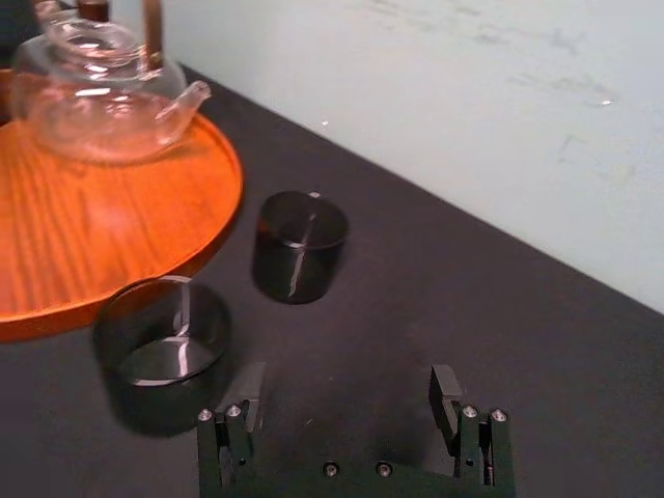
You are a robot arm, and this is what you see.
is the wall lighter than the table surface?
Yes, it's much lighter.
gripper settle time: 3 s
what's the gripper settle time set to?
The gripper settle time is 3 s.
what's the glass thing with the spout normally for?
Brewing and pouring tea
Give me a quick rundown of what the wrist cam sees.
A dark tabletop against a pale wall, with two see-through cups standing on it. On the left, a clear teapot sits on a round orange-brown wooden tray. The open black gripper jaws are at the bottom of the frame.
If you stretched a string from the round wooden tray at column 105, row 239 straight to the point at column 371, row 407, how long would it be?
approx. 22.8 centimeters
